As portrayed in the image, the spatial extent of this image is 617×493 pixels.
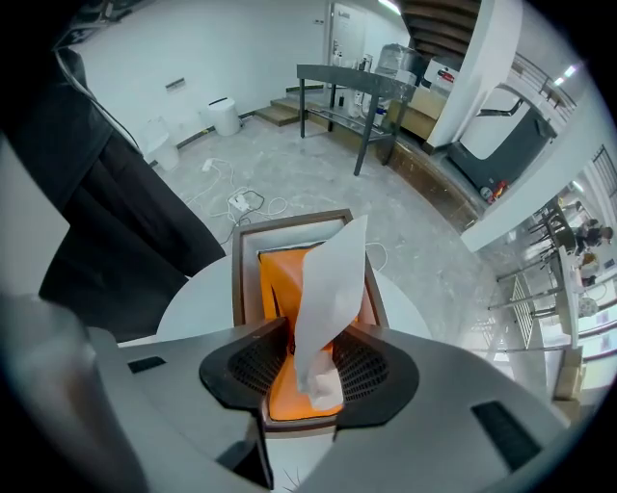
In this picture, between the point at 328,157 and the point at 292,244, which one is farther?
the point at 328,157

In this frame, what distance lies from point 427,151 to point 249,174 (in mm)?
1793

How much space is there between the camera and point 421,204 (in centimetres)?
114.7

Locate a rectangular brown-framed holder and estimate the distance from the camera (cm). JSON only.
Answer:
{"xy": [240, 282], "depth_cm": 11.7}

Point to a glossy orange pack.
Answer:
(274, 288)

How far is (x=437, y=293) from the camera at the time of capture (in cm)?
81.2

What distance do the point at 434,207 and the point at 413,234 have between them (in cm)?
51.4

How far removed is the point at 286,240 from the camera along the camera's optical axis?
15.7 centimetres

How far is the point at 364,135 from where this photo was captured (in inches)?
36.39

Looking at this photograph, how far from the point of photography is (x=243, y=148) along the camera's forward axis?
4.943 ft

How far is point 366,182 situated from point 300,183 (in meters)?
0.618

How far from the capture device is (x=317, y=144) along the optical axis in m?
1.512

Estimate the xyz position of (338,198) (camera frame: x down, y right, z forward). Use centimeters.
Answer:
(-40.6, 24.6, 113.7)

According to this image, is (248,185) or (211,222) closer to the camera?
(211,222)

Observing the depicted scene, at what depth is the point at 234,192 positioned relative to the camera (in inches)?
46.26

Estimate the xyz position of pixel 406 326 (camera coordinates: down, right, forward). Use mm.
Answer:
(117, 145, 177)

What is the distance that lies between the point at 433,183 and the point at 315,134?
5.029 ft

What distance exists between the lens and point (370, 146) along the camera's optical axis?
1415 millimetres

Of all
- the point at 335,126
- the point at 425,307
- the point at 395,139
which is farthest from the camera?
the point at 335,126
